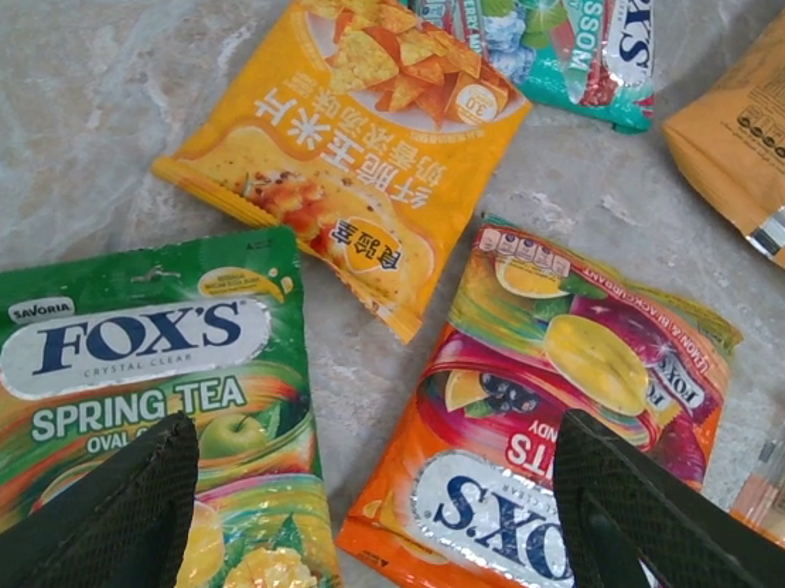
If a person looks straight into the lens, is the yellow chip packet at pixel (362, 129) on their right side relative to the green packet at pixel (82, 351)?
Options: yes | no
no
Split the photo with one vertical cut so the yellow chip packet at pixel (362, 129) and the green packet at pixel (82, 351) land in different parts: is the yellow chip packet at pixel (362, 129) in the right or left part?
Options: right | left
right
